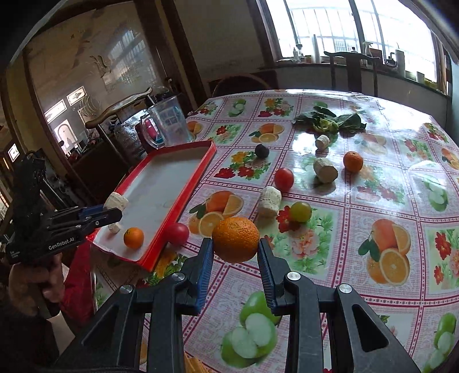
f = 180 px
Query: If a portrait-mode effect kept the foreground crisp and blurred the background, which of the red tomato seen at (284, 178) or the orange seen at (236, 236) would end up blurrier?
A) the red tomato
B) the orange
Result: A)
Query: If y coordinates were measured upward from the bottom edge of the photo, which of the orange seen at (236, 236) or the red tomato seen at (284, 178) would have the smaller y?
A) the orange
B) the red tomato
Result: A)
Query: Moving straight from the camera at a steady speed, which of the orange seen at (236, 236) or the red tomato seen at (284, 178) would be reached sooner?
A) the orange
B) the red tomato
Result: A)
